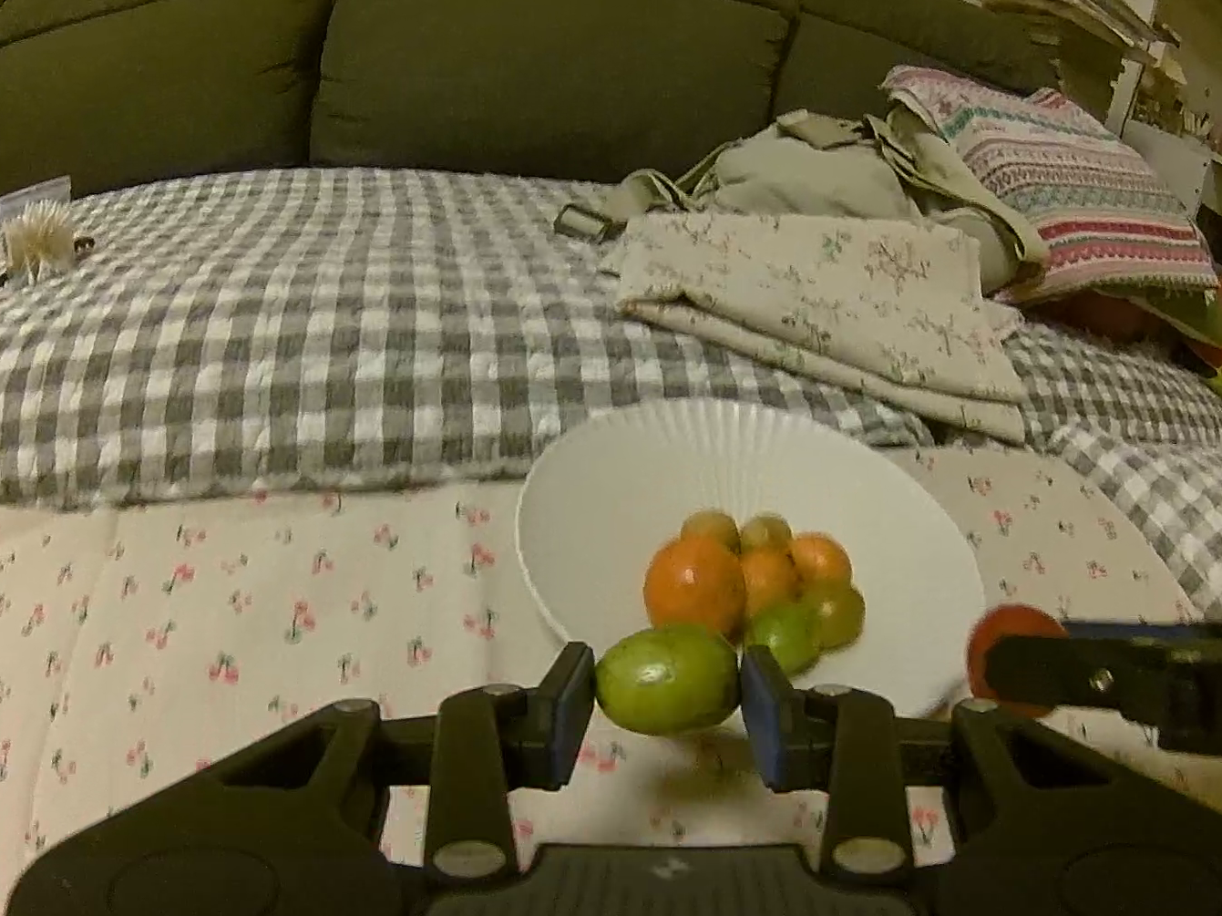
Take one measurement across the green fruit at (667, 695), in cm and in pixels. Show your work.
Actual span: about 2.5 cm
Endpoints: (663, 627), (671, 737)
Span in pixels = sqrt((671 - 663)^2 + (737 - 627)^2) = 110 px
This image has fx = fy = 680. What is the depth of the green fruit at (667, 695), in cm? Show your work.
Depth = focal length * actual span / span in pixels = 680 * 2.5 / 110 = 15.5 cm
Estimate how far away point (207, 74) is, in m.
0.541
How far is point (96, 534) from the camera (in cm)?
25.8
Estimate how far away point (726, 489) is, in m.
0.352
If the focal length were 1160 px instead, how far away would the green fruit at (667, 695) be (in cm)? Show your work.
Depth = focal length * actual span / span in pixels = 1160 * 2.5 / 110 = 26.4 cm
